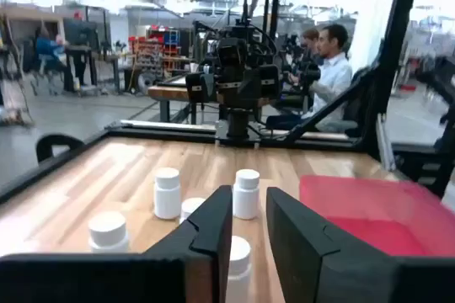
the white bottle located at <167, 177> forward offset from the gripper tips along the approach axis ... 262 mm
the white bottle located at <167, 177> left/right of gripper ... left
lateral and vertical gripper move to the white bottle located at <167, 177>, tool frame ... 98 mm left and 111 mm down
